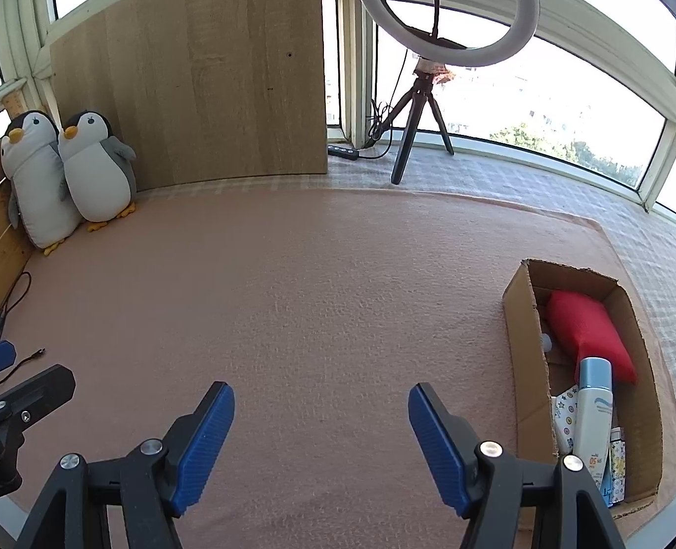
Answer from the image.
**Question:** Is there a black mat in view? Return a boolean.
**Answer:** False

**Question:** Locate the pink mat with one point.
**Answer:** [318, 286]

